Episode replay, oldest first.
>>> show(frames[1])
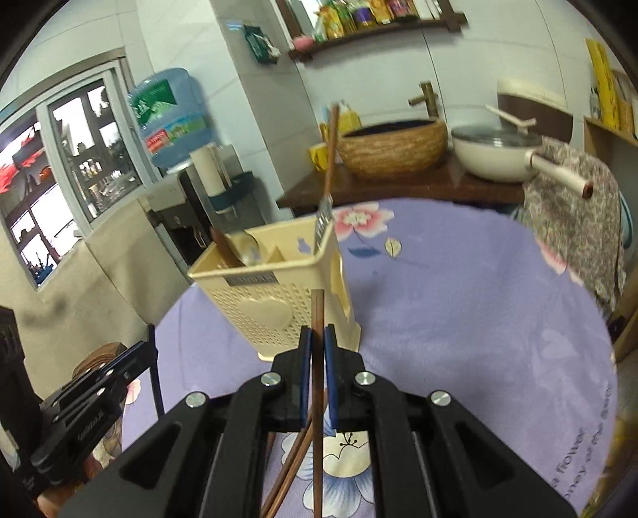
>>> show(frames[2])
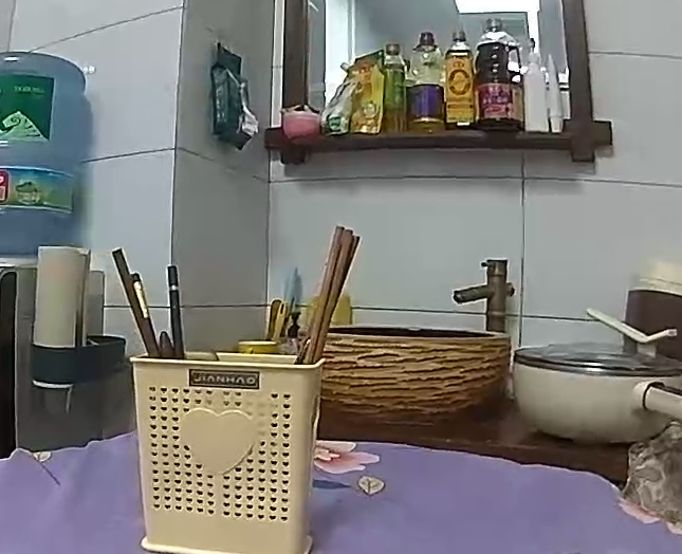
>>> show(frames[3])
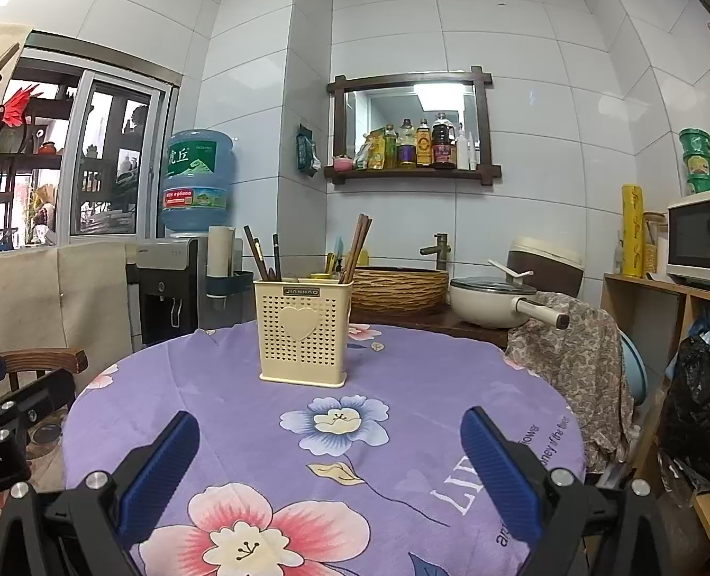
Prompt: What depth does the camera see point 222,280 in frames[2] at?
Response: About 133 cm

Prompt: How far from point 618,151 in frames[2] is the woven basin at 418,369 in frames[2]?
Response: About 71 cm

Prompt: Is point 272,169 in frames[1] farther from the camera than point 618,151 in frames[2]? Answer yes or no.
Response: No

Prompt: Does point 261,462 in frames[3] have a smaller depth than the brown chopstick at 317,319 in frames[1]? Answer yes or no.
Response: No

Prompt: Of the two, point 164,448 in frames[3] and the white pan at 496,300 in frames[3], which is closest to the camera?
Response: Point 164,448 in frames[3]

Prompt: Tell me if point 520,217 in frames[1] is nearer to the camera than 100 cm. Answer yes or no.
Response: Yes

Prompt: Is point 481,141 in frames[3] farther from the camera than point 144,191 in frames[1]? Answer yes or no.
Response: Yes

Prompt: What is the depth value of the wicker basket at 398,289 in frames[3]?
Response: About 98 cm

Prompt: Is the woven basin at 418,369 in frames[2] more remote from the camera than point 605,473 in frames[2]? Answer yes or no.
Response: Yes

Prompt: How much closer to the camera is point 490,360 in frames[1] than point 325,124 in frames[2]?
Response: 122 cm

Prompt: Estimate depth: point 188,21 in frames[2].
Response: About 120 cm

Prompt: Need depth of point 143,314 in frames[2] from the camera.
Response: About 47 cm

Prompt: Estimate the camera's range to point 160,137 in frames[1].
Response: About 63 cm

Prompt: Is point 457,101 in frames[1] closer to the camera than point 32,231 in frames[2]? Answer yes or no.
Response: Yes

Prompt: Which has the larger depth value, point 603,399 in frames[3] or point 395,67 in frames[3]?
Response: Point 395,67 in frames[3]

